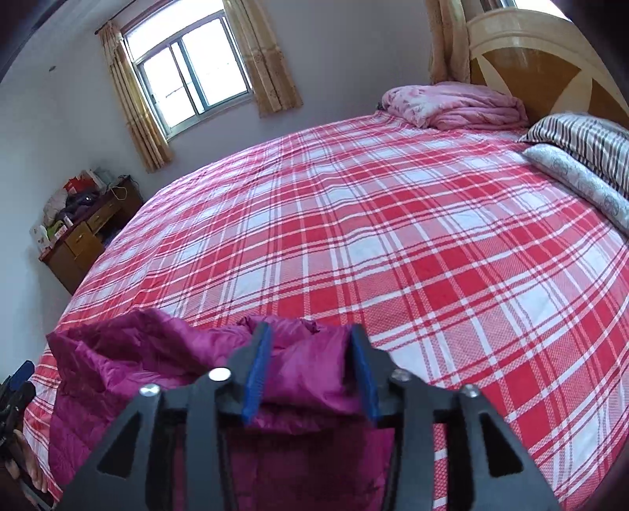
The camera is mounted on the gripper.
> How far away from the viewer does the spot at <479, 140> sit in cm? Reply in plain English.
46.1 cm or so.
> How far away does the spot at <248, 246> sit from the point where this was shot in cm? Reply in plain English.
Estimated at 38.6 cm.
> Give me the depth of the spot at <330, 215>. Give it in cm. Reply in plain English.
Maybe 38.9 cm.
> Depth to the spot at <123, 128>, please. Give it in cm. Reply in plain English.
151.6 cm from the camera.
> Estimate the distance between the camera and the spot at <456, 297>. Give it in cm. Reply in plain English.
I'd estimate 20.5 cm.
